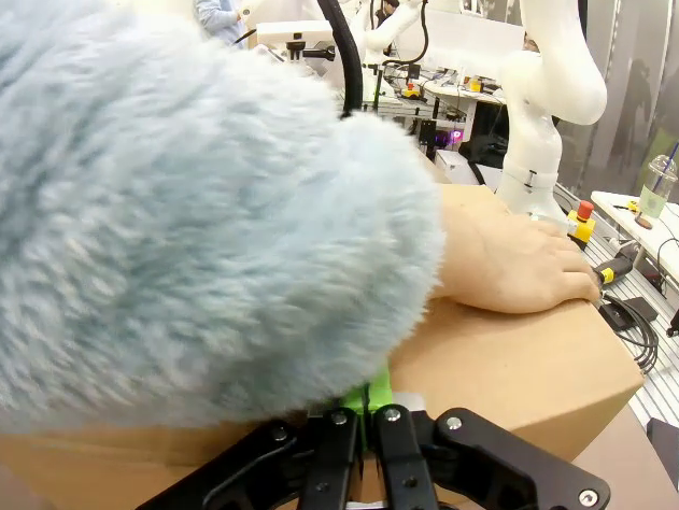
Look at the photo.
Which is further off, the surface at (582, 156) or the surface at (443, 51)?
the surface at (582, 156)
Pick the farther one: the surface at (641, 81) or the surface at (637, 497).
the surface at (641, 81)
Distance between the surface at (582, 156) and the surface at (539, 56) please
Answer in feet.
9.8 ft
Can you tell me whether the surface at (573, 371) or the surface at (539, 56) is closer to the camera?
the surface at (573, 371)
